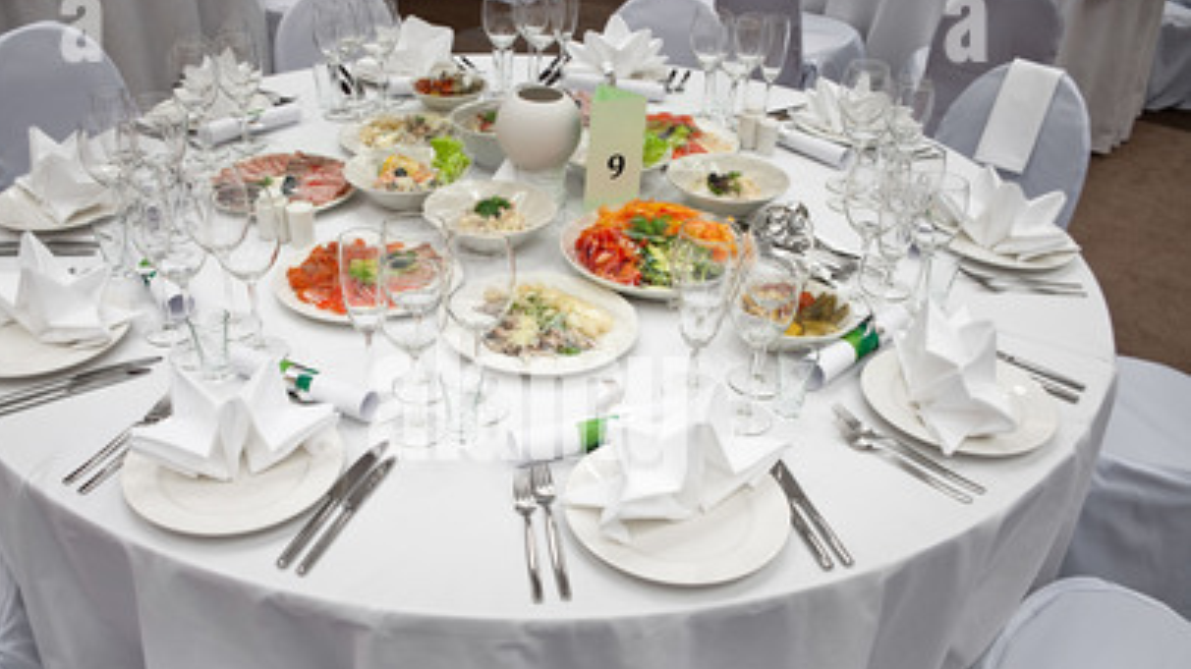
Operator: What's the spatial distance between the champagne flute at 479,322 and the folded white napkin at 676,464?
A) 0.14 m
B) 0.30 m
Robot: B) 0.30 m
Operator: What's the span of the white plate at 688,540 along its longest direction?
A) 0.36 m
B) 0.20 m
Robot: B) 0.20 m
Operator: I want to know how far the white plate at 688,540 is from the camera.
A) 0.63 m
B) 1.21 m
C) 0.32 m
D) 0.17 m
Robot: B) 1.21 m
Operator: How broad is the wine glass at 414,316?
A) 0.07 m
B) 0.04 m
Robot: A) 0.07 m
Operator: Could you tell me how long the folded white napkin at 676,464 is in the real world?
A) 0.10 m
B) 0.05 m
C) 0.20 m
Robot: C) 0.20 m
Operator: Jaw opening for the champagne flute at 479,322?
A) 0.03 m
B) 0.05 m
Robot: B) 0.05 m
